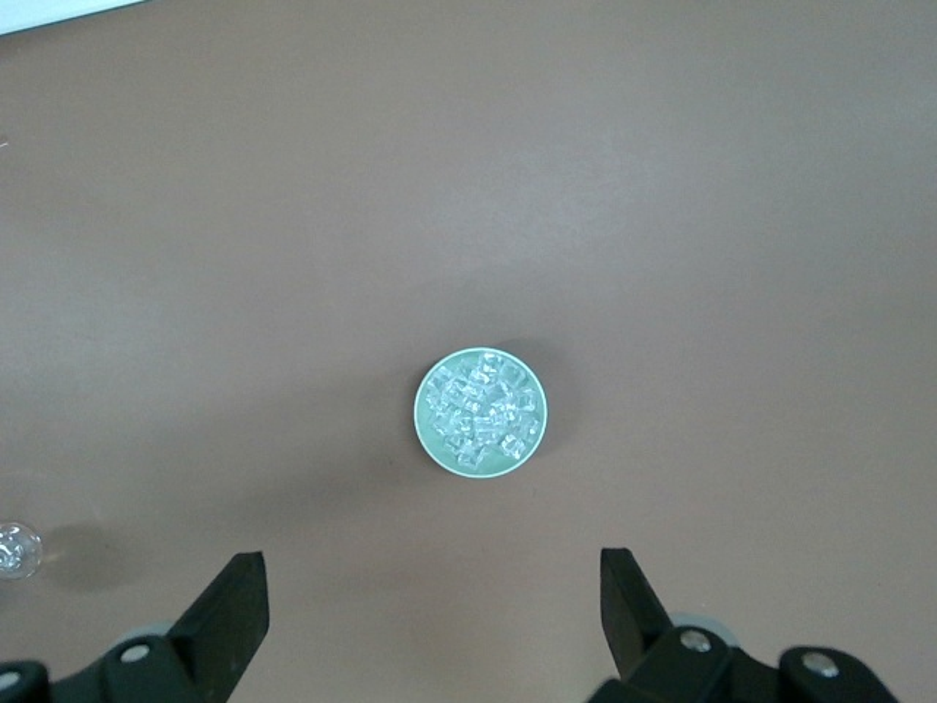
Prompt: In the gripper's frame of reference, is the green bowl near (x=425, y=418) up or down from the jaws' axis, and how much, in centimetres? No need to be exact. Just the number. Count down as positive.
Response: 6

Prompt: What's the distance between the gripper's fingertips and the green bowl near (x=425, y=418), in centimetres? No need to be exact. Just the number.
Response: 42

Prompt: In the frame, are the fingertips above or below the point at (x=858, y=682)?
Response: above

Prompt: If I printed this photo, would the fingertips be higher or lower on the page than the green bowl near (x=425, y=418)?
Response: lower

